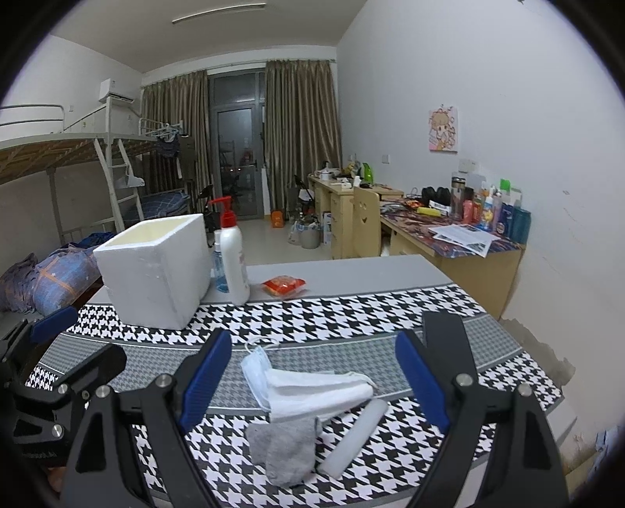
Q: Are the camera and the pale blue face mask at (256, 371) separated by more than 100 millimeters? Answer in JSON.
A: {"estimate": true}
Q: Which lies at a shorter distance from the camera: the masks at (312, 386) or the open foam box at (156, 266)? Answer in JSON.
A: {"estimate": "masks"}
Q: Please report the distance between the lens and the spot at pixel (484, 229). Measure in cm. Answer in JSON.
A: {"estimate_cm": 89.0}
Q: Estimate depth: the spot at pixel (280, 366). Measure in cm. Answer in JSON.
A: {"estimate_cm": 30.4}
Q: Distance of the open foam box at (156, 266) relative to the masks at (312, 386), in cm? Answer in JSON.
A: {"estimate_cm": 27.9}
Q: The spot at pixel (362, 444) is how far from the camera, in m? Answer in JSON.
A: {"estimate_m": 0.192}
